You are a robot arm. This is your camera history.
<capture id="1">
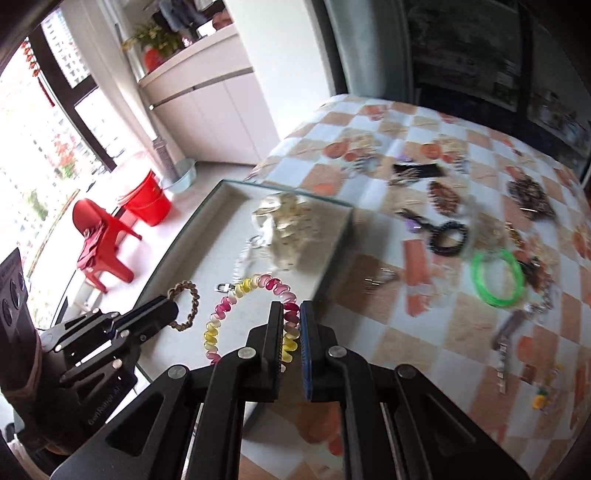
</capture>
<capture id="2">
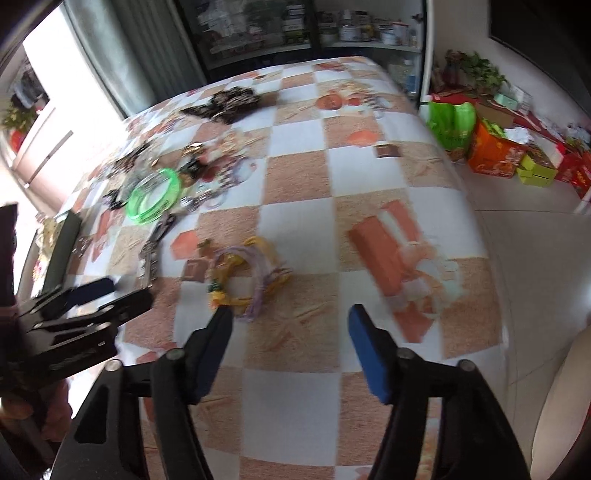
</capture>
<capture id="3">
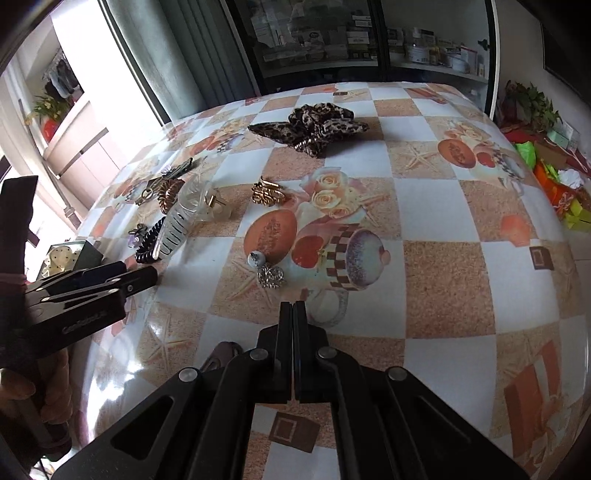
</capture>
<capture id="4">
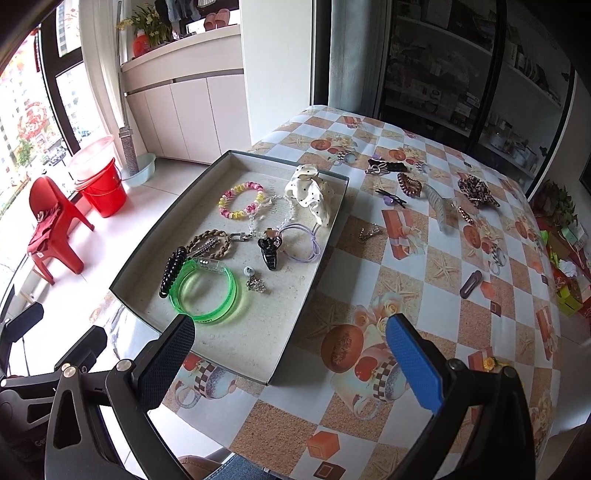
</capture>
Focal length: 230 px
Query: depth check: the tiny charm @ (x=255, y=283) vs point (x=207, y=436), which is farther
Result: The farther one is the tiny charm @ (x=255, y=283).
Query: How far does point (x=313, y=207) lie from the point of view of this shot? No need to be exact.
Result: 27 centimetres or so.
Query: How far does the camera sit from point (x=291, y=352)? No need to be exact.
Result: 21 centimetres or so.
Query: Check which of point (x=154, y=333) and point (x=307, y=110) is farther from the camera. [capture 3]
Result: Point (x=307, y=110) is further.
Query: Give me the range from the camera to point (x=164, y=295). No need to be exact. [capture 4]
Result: About 22 centimetres from the camera.
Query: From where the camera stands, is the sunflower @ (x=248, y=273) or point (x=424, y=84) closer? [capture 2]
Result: The sunflower @ (x=248, y=273), it seems.
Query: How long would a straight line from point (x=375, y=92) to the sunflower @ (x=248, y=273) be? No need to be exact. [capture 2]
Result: It comes to 30 centimetres.
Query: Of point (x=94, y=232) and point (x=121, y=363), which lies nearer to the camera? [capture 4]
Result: That would be point (x=121, y=363).
